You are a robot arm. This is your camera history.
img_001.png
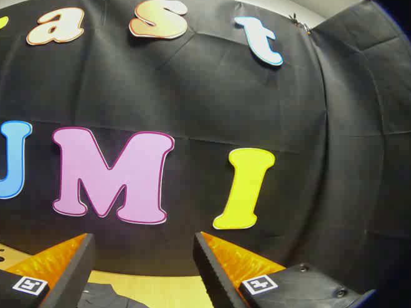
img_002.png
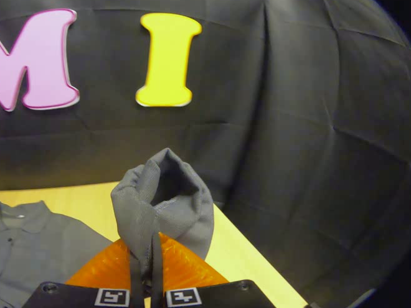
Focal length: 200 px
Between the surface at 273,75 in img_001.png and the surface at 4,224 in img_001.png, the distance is 117.4cm.
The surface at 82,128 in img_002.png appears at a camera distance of 45.4cm.
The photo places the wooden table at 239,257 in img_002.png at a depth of 38.1cm.
